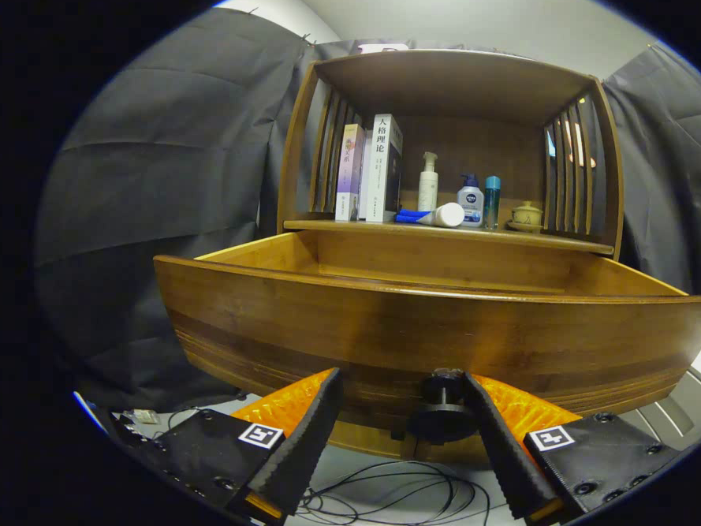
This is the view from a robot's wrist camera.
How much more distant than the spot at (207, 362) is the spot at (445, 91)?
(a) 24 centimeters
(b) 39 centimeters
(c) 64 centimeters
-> a
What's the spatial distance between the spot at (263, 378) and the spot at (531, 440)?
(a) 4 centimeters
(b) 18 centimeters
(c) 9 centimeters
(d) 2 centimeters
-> b
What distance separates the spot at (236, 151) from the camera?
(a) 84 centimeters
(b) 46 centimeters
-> a
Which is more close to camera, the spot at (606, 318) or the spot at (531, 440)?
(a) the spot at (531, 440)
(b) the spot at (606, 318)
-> a
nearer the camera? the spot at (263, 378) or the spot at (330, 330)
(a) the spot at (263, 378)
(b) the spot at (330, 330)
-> b
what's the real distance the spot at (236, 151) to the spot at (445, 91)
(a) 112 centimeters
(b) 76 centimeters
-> b
